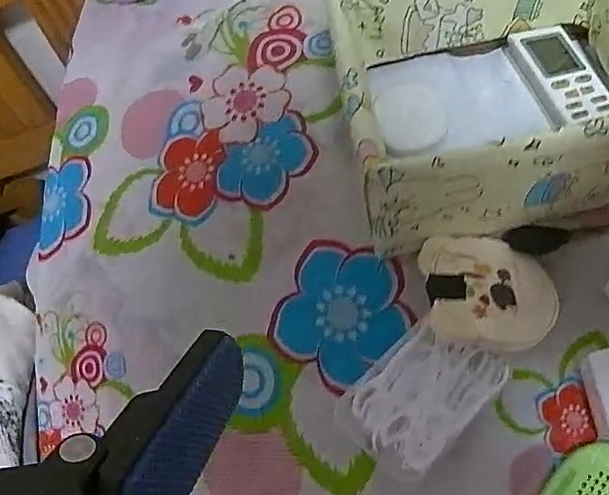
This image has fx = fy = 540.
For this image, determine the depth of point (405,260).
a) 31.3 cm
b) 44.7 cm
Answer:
a
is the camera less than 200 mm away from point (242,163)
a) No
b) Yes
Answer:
a
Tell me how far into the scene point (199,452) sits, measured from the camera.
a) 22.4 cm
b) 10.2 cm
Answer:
b
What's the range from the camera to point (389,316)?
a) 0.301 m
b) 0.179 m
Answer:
a
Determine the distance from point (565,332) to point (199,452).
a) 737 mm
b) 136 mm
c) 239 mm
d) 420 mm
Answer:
c
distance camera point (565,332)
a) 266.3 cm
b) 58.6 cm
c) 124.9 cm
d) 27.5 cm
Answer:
d
